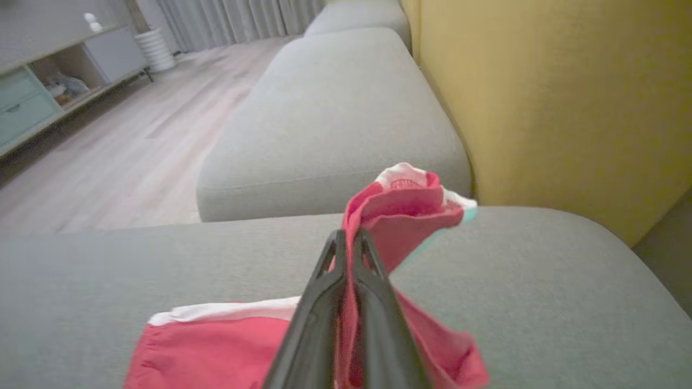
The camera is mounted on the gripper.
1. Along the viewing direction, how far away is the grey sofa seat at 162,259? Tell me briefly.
Close to 33.9 cm.
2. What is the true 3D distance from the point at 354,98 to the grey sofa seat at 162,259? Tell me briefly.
About 51.2 cm.
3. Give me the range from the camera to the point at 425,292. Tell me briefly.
Somewhere near 25.8 cm.
